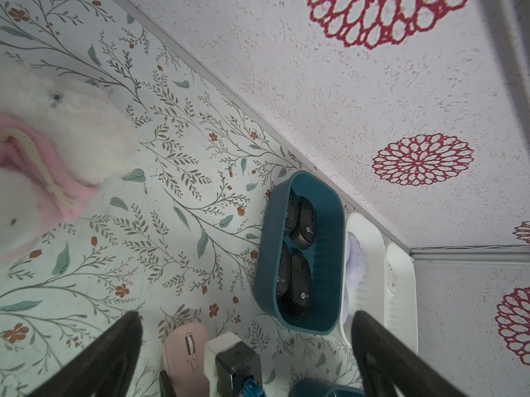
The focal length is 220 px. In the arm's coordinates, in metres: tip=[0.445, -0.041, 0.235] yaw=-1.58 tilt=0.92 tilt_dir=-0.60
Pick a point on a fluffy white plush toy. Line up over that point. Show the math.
Fluffy white plush toy: at (45, 138)
Where the gripper would land: (141, 280)
Offset right in the image: about -0.098 m
Offset up in the image: about 0.108 m
Image right, in the arm's axes = (cos(yaw), sin(yaw)) = (cos(-1.58), sin(-1.58)) = (-0.009, -1.000)
Image up, in the arm's axes = (-sin(yaw), cos(yaw)) = (1.000, -0.009)
Move = offset right * image right + offset up * image up = -0.098 * (-0.009, -1.000) + 0.108 * (1.000, -0.009) = (0.109, 0.097) m
New position = tip + move = (0.445, -0.041) + (0.109, 0.097) = (0.554, 0.056) m
Length of the move = sqrt(0.109^2 + 0.097^2) = 0.146 m
Lined up already (within 0.02 m)? 0.146 >= 0.02, so no
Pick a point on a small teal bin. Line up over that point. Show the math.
Small teal bin: at (316, 321)
Where the gripper would land: (141, 280)
Offset right in the image: about 0.277 m
Offset up in the image: about -0.075 m
Image right, in the arm's axes = (cos(yaw), sin(yaw)) = (cos(-1.58), sin(-1.58)) = (-0.009, -1.000)
Image up, in the arm's axes = (-sin(yaw), cos(yaw)) = (1.000, -0.009)
Move = offset right * image right + offset up * image up = 0.277 * (-0.009, -1.000) + (-0.075) * (1.000, -0.009) = (-0.077, -0.276) m
New position = tip + move = (0.445, -0.041) + (-0.077, -0.276) = (0.368, -0.317) m
Length of the move = sqrt((-0.077)^2 + (-0.276)^2) = 0.287 m
Lined up already (within 0.02 m)? 0.287 >= 0.02, so no
